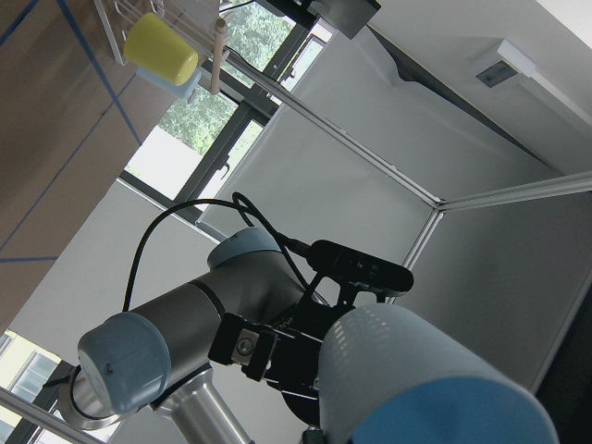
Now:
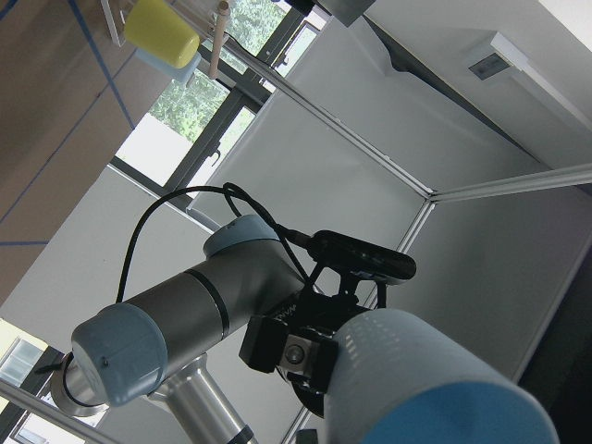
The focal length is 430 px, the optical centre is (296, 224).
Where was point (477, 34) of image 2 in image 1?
[484, 42]
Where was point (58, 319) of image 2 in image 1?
[70, 333]
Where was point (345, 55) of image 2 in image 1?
[351, 66]
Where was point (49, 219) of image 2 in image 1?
[58, 235]
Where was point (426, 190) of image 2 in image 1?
[434, 199]
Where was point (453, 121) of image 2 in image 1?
[462, 129]
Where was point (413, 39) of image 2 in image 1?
[419, 49]
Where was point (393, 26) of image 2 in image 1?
[399, 36]
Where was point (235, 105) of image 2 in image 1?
[243, 119]
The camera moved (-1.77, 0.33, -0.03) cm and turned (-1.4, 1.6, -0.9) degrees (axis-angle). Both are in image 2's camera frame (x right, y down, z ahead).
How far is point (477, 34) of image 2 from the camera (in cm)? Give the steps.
Match in image 1: (484, 42)
Lens distortion: small
Without the rotation = (484, 42) rotated by (1.4, -1.6, 0.9) degrees = (475, 35)
Disparity in x = 475 - 477 = -2 px, too small to triangulate
Depth by eye ~ 241.9 cm
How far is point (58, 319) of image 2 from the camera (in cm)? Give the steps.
Match in image 1: (70, 333)
Lens distortion: small
Without the rotation = (70, 333) rotated by (1.4, -1.6, 0.9) degrees = (54, 320)
Disparity in x = 54 - 58 = -4 px, too small to triangulate
Depth by eye ~ 221.9 cm
